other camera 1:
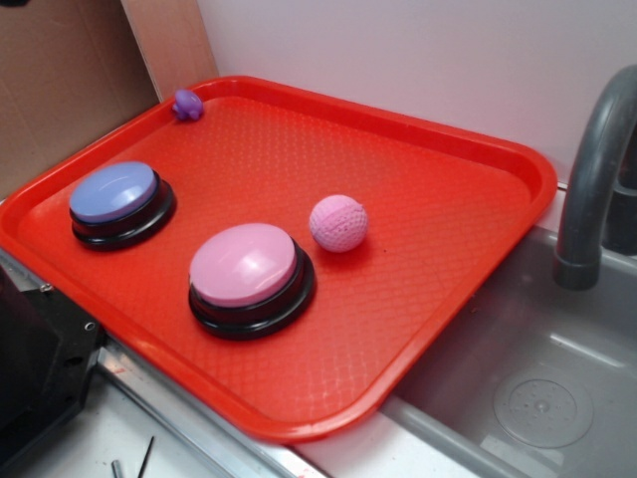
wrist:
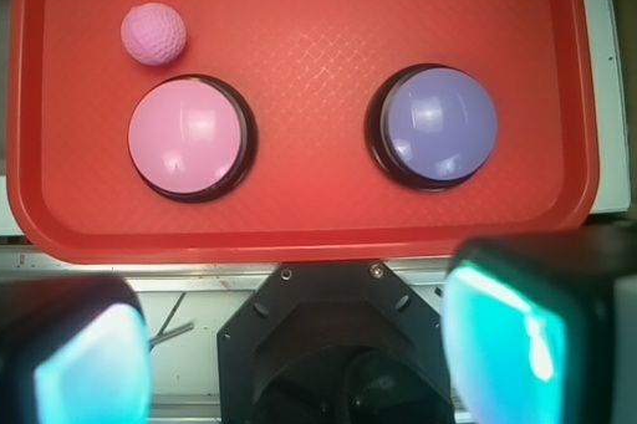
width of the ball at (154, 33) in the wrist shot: 0.041 metres
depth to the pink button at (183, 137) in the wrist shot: 0.251 metres
